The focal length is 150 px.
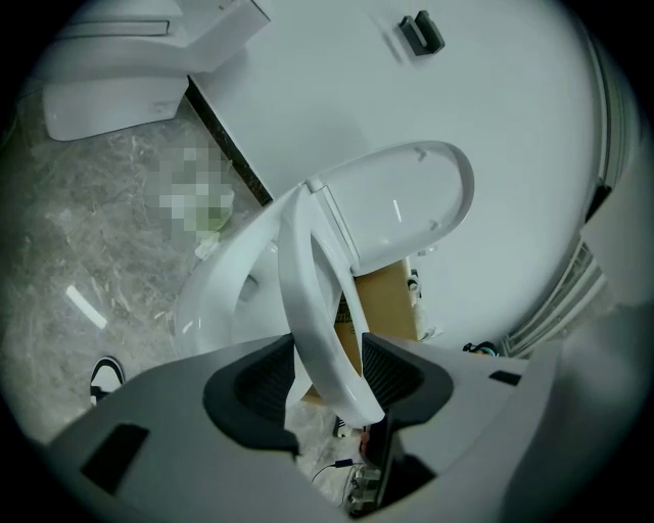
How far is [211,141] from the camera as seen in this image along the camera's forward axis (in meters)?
0.591

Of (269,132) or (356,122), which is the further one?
(269,132)

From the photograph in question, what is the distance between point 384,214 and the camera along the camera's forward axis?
0.497 meters

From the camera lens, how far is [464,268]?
863 millimetres

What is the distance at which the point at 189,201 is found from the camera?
18.98 inches

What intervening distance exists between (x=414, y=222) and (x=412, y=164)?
19.8 centimetres

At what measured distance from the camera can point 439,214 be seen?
47.5cm

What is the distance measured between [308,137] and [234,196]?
473mm

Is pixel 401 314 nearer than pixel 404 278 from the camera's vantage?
Yes

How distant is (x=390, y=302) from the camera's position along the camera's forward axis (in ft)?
1.596

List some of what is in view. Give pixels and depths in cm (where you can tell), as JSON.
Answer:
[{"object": "seat ring", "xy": [307, 296]}, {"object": "lid", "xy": [409, 199], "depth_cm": 46.0}]

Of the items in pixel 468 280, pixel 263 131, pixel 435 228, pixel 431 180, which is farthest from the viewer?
pixel 468 280

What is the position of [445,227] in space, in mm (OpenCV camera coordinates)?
(445, -125, 488)

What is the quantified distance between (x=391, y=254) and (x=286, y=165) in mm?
650

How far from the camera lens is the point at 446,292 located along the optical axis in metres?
1.051

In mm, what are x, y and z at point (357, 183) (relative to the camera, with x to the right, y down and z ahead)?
(96, -239, 443)

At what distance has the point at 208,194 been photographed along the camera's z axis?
56.5 centimetres

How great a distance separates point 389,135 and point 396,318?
0.712 metres
